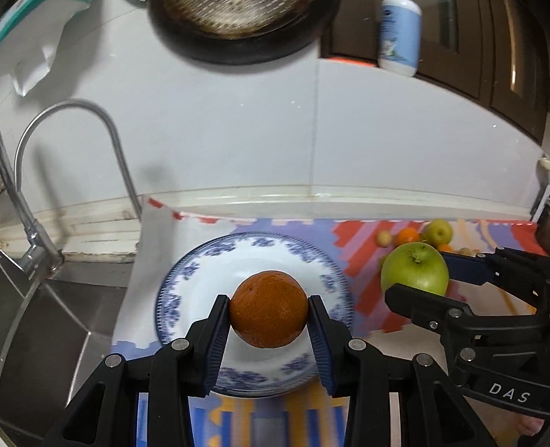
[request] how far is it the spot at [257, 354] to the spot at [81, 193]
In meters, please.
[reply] 0.405
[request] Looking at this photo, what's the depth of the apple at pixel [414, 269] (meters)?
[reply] 0.126
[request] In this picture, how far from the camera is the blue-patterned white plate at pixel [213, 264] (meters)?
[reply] 0.285
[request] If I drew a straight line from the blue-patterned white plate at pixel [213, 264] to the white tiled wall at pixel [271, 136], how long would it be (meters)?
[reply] 0.183
